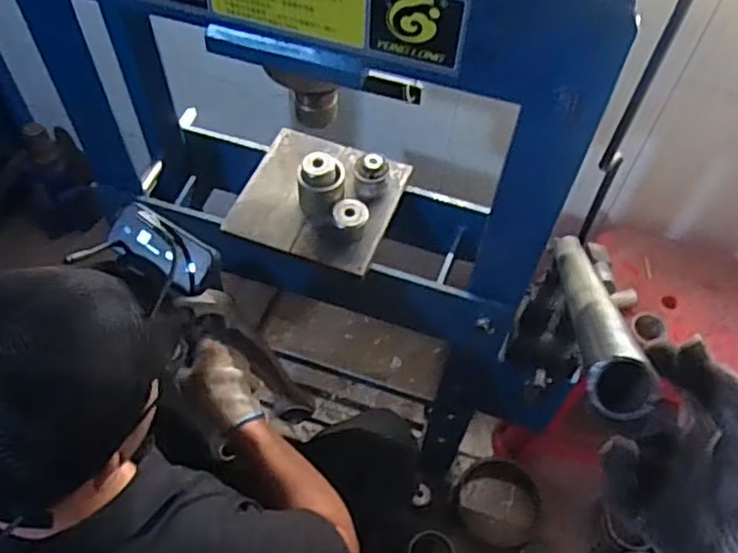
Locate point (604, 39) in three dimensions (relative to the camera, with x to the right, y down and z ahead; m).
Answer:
(0.212, -0.214, 0.618)

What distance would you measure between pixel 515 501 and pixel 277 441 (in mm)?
662

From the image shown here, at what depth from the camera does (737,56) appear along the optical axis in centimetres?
97.9

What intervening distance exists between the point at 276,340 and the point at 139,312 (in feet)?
3.13

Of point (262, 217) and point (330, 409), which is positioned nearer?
point (262, 217)

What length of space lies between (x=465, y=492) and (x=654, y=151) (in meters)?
0.71

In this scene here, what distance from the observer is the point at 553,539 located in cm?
123.5

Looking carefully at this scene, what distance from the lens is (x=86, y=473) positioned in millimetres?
528

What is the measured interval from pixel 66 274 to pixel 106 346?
0.06 metres

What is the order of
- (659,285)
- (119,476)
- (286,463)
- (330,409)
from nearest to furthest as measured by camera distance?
(119,476) < (286,463) < (659,285) < (330,409)

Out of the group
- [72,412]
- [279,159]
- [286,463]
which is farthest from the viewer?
[279,159]

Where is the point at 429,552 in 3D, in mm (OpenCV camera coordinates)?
(106, 487, 1208)

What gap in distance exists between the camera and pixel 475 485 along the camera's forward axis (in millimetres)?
1334

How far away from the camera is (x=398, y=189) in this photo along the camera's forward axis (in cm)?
89.8

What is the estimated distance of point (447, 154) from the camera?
1.23 meters

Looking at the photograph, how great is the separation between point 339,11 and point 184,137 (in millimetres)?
483

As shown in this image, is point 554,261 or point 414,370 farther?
point 414,370

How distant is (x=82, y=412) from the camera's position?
1.685 feet

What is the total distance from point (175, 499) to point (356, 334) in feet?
2.81

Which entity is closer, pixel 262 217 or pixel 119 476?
pixel 119 476

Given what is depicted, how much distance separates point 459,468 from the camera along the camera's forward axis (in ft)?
4.44

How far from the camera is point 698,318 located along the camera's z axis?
1.06 m

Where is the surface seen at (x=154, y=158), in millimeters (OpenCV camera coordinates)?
(-314, -173, 1003)
